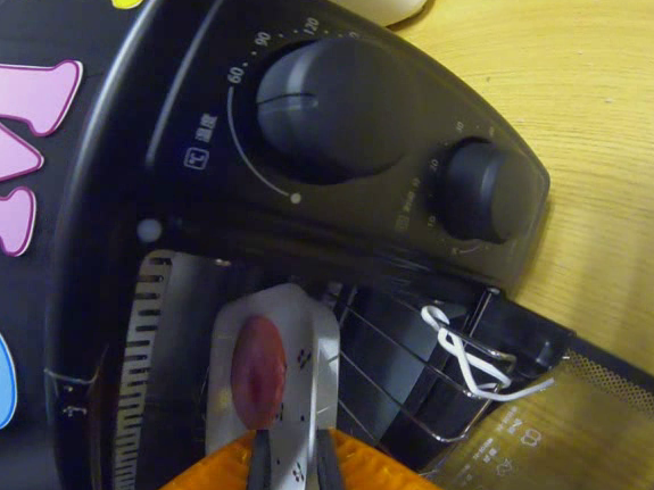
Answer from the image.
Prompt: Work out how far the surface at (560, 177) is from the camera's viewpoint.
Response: About 17.6 centimeters.

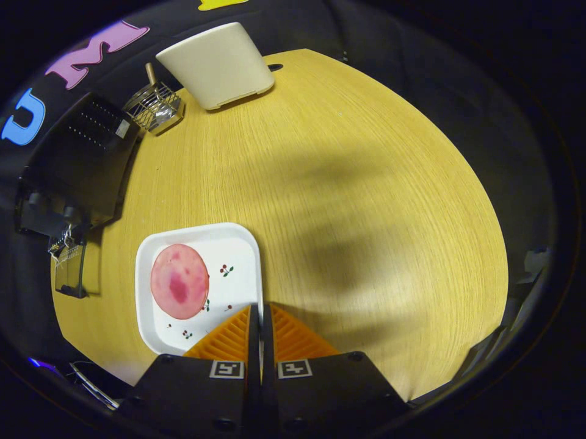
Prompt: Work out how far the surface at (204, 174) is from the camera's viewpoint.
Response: About 21.4 centimeters.

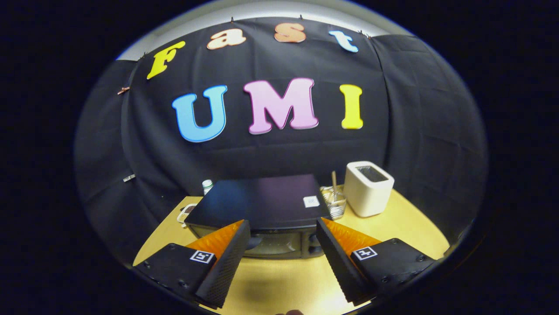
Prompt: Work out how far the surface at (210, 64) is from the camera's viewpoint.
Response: About 57.0 centimeters.

